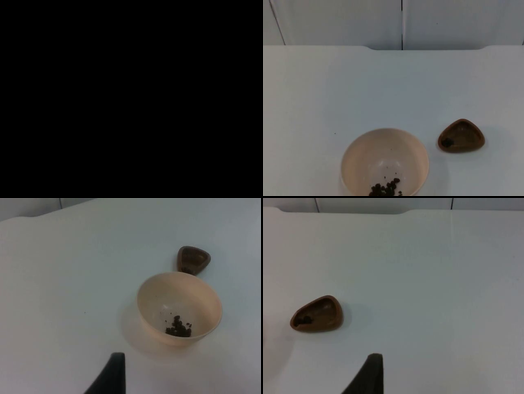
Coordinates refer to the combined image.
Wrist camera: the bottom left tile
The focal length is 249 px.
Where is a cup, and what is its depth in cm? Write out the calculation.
Location: (193, 259)
Opposite edges: (177, 256), (208, 265)
Span in pixels = sqrt((208 - 177)^2 + (265 - 256)^2) = 32 px
Real span: about 7.2 cm
Depth = focal length * real span / span in pixels = 249 * 7.2 / 32 = 56.0 cm
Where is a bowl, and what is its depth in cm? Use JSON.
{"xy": [179, 304], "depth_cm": 50.0}
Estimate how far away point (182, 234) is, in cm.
66.9
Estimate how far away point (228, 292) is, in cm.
53.6
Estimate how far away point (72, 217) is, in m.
0.70
